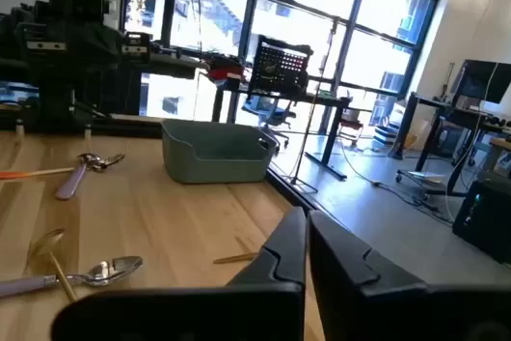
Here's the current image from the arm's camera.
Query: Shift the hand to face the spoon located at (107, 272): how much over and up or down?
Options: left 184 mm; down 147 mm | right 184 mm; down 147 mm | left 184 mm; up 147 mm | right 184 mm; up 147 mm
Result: left 184 mm; down 147 mm
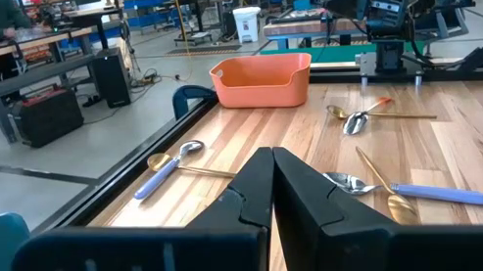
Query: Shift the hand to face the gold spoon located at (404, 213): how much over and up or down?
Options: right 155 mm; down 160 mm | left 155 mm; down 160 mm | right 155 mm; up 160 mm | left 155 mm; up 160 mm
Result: right 155 mm; down 160 mm
